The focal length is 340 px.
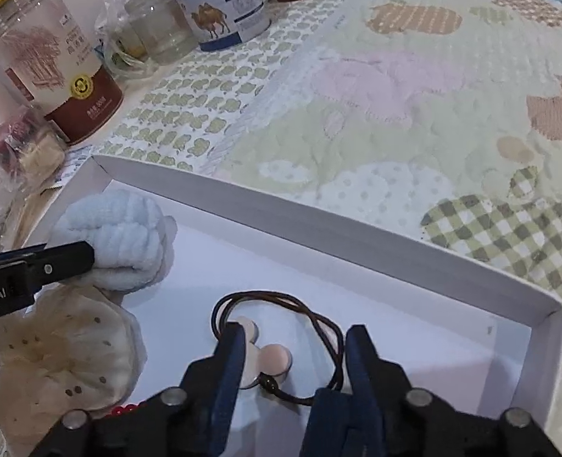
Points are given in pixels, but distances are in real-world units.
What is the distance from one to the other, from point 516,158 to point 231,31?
333 millimetres

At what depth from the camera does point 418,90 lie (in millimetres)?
233

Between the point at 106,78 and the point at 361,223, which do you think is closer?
the point at 361,223

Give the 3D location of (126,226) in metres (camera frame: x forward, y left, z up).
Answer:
(0.182, 0.091, 0.002)

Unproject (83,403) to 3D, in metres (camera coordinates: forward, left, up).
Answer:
(0.143, 0.110, -0.094)

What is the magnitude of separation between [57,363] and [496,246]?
9.98 inches

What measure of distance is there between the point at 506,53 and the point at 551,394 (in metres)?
0.304

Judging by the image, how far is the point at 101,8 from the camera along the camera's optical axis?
0.390 metres

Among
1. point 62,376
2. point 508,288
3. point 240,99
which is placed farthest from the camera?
point 240,99

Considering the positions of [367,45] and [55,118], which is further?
[55,118]

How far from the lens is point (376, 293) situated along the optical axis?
157 mm

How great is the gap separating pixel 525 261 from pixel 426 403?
0.120m

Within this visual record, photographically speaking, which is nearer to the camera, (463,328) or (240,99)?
(463,328)

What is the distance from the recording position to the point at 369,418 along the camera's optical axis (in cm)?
7.7

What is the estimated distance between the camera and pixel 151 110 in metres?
0.331

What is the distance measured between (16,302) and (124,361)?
66 millimetres

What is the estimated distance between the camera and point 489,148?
0.609 ft

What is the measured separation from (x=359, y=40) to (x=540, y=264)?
271 millimetres

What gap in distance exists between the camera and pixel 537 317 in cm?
11.5

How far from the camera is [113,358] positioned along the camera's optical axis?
0.155 metres

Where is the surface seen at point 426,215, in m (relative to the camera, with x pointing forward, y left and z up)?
(0.174, -0.080, 0.008)

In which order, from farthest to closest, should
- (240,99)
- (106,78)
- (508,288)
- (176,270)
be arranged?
(106,78)
(240,99)
(176,270)
(508,288)

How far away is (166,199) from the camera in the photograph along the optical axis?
23.6cm
